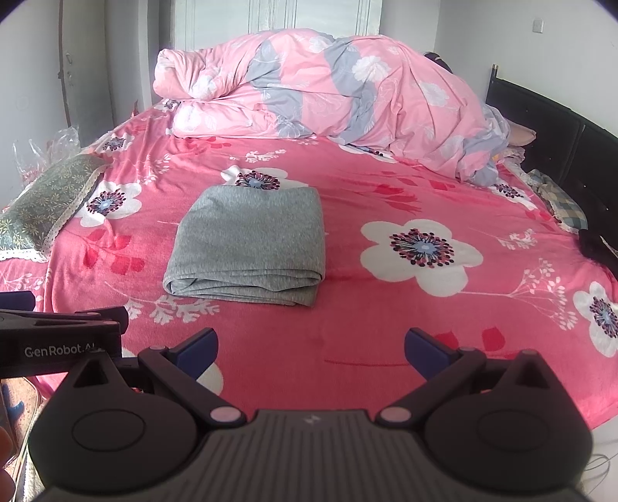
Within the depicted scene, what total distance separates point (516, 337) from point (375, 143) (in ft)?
2.429

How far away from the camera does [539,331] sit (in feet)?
1.254

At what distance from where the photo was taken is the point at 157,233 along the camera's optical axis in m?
0.513

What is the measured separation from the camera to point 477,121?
701 mm

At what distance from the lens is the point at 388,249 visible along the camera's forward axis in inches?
20.06

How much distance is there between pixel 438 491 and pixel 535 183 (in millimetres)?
1260

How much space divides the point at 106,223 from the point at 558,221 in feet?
4.149

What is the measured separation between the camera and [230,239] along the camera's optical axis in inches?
17.17

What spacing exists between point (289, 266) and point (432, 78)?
0.838 meters

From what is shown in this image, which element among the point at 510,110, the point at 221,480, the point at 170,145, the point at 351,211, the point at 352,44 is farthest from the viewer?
the point at 510,110

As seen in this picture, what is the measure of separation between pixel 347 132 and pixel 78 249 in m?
0.830

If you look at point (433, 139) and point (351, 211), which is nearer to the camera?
point (351, 211)

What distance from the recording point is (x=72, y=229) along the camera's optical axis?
0.518m

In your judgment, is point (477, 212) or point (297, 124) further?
point (297, 124)

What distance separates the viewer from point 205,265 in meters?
0.386

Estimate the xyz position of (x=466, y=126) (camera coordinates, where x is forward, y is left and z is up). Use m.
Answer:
(0.709, -0.467, 0.416)

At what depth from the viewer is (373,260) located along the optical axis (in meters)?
0.482

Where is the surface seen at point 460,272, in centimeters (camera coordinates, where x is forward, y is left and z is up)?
(47.8, -27.2, -1.3)

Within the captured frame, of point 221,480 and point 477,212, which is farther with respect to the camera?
point 477,212

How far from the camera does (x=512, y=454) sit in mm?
35

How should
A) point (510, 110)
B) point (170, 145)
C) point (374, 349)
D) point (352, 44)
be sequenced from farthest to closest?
1. point (510, 110)
2. point (170, 145)
3. point (352, 44)
4. point (374, 349)

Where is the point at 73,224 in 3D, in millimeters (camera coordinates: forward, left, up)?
(536, 589, 102)

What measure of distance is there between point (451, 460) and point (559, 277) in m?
0.692
